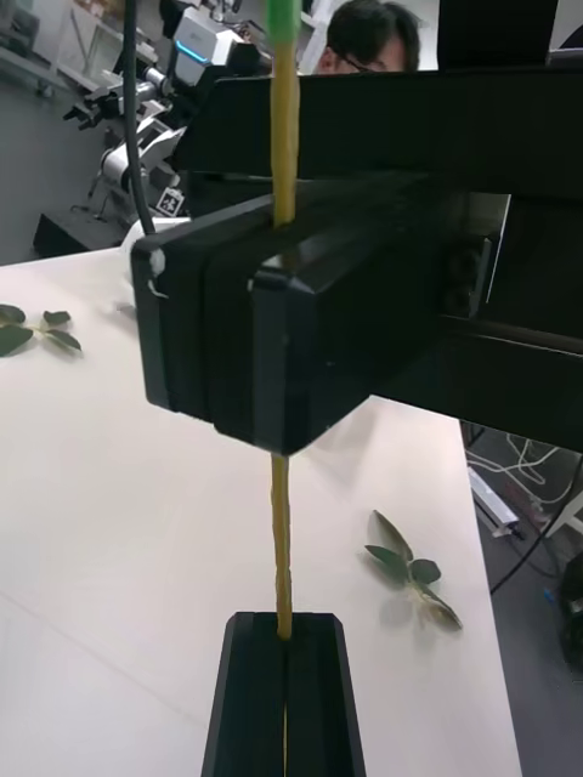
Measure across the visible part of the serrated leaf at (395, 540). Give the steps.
Physical size ≈ 7.0 cm
Edge pixels: (373, 511), (410, 560)
Apparent size = √((410 - 373)² + (560 - 511)²) = 61 px
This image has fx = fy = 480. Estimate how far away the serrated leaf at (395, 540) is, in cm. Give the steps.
Distance = focal length · physical size / apparent size = 480 · 7.0 / 61 = 55.1 cm
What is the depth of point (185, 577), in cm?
37.3
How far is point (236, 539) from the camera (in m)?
0.430
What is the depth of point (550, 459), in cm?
328.9
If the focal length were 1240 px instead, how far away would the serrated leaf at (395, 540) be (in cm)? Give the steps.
Distance = focal length · physical size / apparent size = 1240 · 7.0 / 61 = 142.3 cm
